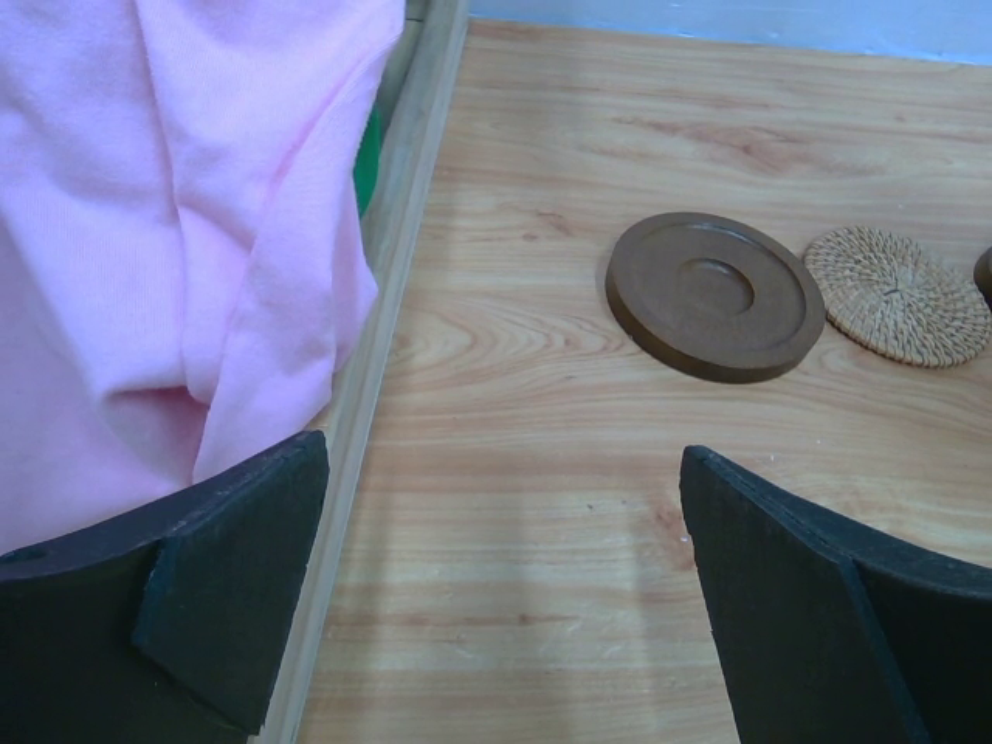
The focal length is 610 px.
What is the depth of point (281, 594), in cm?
12.1
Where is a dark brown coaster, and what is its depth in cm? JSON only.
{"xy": [718, 301], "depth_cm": 30.3}
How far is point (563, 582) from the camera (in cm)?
22.0
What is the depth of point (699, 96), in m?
0.434
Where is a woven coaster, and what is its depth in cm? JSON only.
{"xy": [921, 313], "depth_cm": 31.3}
